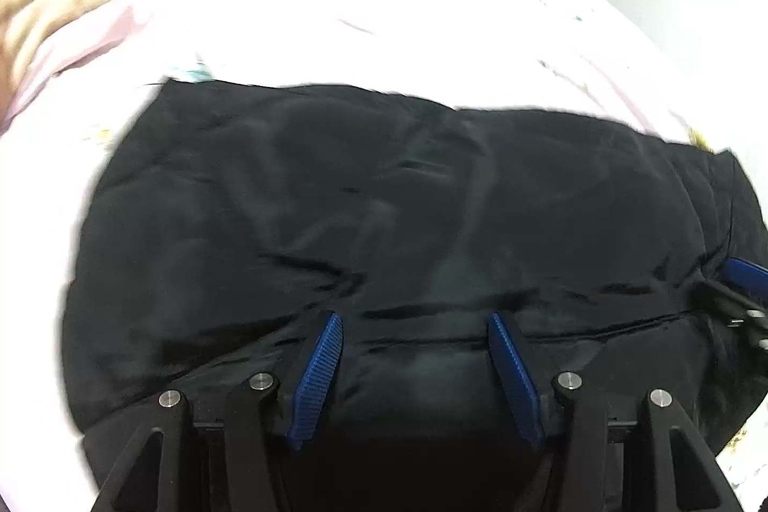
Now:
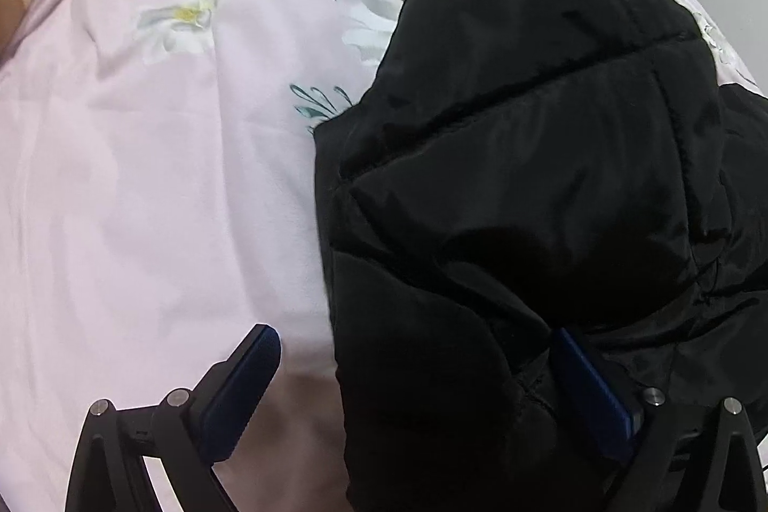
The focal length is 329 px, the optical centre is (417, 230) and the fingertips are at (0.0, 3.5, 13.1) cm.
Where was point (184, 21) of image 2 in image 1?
[102, 140]
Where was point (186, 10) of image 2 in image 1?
[103, 130]
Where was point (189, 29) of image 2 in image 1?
[104, 145]
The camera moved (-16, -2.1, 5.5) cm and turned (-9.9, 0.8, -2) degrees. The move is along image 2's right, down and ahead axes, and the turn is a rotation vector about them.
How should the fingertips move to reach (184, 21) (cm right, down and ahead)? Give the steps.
In image 1: (102, 140)
Lens distortion: too large to triangulate
Depth by eye ≈ 13.9 cm
Right of the camera ≈ -15.0 cm
Down from the camera ≈ -13.6 cm
Offset = (right, down, depth) - fingertips = (-15.0, -13.6, 13.9) - (0.0, 3.5, 13.1) = (-15.0, -17.1, 0.8) cm
Would the fingertips close on that exact spot? no
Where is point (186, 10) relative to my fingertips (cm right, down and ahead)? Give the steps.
In image 1: (103, 130)
Lens distortion: too large to triangulate
Depth by eye ≈ 14.3 cm
Right of the camera ≈ -15.7 cm
Down from the camera ≈ -15.0 cm
Offset = (right, down, depth) - fingertips = (-15.7, -15.0, 14.3) - (0.0, 3.5, 13.1) = (-15.7, -18.5, 1.2) cm
Would the fingertips close on that exact spot? no
